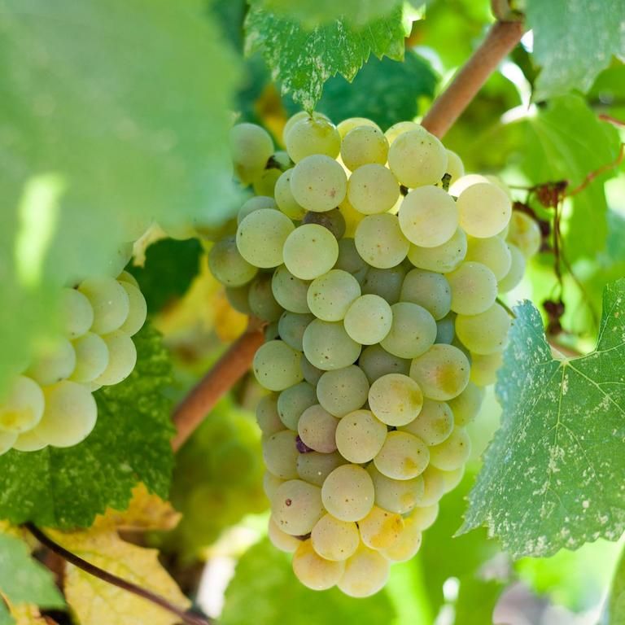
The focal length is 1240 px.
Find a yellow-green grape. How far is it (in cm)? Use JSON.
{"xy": [441, 372], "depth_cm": 32.8}
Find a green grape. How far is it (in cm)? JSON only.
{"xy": [428, 216], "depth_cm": 32.0}
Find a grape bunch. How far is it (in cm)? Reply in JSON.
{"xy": [365, 330], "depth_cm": 32.1}
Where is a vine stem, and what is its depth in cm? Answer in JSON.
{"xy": [472, 76], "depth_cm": 41.1}
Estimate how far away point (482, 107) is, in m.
0.560
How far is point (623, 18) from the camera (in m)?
0.312
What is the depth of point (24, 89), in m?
0.247
